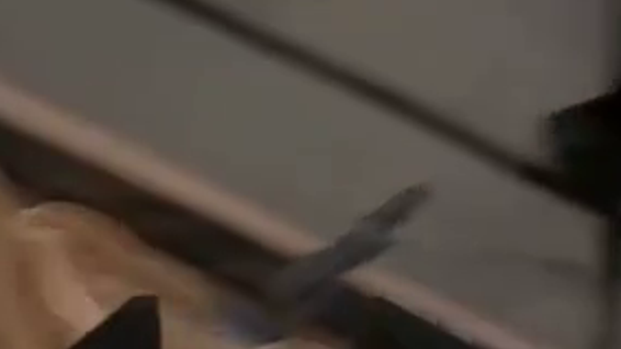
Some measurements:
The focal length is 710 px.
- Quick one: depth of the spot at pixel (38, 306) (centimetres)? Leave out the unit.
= 20.0
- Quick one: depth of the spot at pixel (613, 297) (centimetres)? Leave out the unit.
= 161.1
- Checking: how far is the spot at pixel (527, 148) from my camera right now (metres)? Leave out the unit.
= 1.751
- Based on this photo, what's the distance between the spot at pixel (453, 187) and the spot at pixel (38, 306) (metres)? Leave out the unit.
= 1.446
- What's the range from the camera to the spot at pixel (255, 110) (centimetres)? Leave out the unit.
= 150.0
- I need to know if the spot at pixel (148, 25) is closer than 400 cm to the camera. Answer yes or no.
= Yes
